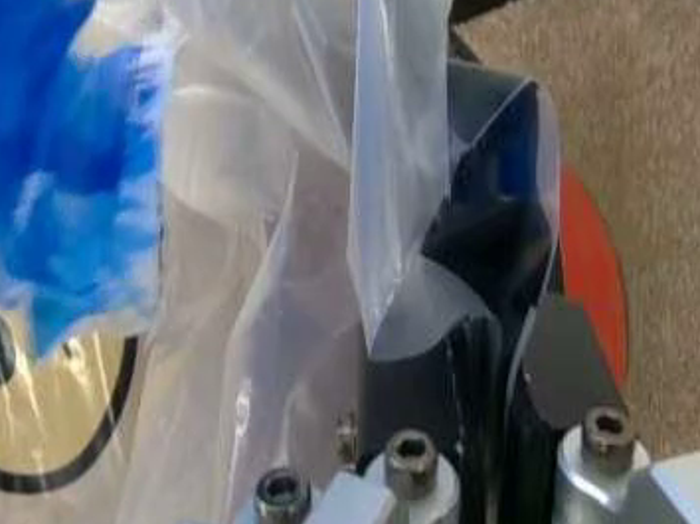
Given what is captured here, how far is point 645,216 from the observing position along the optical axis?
0.415 metres

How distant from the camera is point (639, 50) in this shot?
446 mm

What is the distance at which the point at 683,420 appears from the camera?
0.373 meters

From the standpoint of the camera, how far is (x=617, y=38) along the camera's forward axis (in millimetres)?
455

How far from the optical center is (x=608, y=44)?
0.458 m

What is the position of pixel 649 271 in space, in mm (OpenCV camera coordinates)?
(194, 5, 405)

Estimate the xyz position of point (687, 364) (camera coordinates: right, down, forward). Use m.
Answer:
(0.207, 0.047, 0.380)

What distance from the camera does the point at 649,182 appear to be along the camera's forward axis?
16.51 inches

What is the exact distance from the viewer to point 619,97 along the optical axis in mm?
445

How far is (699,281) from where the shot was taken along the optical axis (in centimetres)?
38.9

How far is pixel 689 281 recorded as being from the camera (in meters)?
0.391
